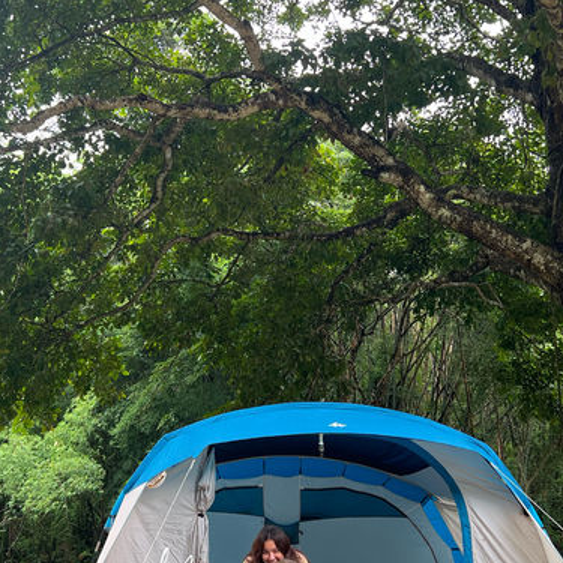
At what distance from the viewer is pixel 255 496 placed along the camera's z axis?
6722 millimetres

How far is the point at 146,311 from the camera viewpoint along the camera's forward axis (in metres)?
9.14

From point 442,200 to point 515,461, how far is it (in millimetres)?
5151

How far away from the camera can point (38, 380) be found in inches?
317

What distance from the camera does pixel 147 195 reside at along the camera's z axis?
8561 millimetres

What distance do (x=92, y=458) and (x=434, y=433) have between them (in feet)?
31.4

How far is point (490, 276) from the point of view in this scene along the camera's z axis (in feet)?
29.4

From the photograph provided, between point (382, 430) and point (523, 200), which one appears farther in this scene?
point (523, 200)

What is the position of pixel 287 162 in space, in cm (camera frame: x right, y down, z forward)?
(5, -110, 845)

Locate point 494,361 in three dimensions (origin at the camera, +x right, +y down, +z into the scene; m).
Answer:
(2.43, 0.91, 10.32)

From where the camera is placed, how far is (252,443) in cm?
654

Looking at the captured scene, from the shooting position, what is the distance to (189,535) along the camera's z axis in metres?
5.80

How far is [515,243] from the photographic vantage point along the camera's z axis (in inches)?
281

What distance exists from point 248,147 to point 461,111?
205cm

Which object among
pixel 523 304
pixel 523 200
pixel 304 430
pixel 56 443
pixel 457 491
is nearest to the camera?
pixel 304 430

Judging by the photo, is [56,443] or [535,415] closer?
[535,415]

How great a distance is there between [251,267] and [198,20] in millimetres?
2481

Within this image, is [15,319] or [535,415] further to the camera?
[535,415]

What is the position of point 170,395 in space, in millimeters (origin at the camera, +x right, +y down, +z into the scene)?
(-1519, 1561, 12239)

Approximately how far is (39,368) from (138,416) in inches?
187

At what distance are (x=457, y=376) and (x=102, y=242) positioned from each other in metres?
4.93

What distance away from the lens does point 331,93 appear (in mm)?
7447

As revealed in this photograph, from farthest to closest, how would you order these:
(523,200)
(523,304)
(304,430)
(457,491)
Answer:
(523,304), (523,200), (457,491), (304,430)
